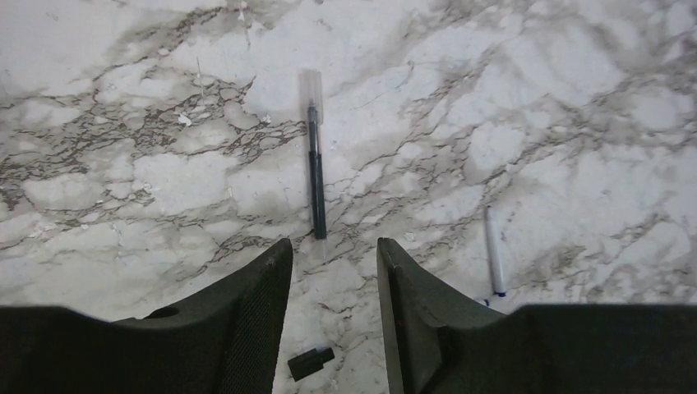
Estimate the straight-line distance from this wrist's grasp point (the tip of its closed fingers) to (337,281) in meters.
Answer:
0.135

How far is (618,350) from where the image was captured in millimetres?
31

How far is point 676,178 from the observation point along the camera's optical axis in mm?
423

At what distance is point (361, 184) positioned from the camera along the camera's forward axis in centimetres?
28.4

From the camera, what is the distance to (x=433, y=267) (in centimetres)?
30.6

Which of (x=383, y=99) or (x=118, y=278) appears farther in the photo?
(x=383, y=99)

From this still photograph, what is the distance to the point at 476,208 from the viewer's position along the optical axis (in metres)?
0.323

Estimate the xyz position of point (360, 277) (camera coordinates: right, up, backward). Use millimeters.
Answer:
(7, -60, -283)

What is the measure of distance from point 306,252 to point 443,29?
22.8cm

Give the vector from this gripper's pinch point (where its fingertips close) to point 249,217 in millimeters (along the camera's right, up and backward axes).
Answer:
(-66, 7, -106)

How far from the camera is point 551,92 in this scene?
0.356 m

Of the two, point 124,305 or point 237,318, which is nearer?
point 237,318

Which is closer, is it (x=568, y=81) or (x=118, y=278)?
(x=118, y=278)

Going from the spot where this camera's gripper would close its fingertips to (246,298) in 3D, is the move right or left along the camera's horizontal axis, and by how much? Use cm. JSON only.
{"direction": "left", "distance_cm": 1.8}

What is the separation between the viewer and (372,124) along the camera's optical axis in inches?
11.36

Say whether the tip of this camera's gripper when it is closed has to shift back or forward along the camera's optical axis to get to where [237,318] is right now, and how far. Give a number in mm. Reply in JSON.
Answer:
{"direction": "back", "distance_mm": 73}

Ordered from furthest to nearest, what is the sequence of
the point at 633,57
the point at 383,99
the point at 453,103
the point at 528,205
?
the point at 633,57 > the point at 528,205 > the point at 453,103 > the point at 383,99

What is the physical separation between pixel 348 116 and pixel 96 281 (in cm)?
20.6

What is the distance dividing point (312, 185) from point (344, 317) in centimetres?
10.6

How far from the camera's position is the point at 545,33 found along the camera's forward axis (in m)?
0.354

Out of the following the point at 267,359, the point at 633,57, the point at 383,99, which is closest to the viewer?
the point at 267,359

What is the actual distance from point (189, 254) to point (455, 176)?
22.3 centimetres

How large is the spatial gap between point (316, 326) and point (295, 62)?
200 millimetres

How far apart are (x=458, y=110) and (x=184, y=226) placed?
0.243 meters

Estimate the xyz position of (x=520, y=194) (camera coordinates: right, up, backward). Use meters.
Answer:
(0.162, 0.007, -0.340)

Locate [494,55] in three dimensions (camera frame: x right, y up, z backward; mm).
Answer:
(134, 137, -332)

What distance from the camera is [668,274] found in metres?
0.415
